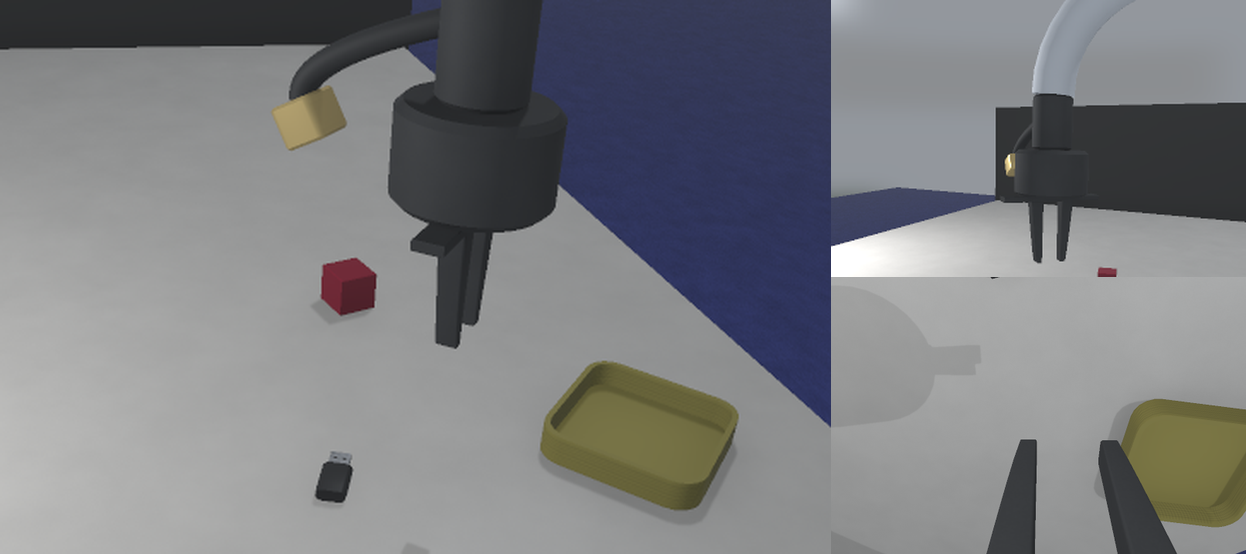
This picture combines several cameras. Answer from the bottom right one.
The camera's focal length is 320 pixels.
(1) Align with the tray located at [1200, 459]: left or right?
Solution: The tray located at [1200, 459]? right.
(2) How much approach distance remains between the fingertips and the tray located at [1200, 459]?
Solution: Around 9.8 centimeters forward.
